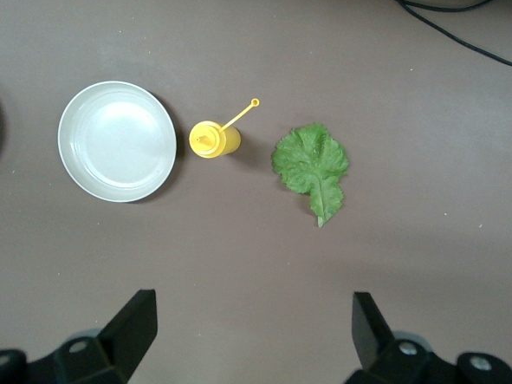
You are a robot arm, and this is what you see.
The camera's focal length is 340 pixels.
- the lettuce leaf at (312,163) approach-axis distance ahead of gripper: 39 centimetres
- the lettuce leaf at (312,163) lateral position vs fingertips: right: 7 centimetres
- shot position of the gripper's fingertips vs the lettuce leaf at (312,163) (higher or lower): lower
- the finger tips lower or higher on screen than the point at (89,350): higher
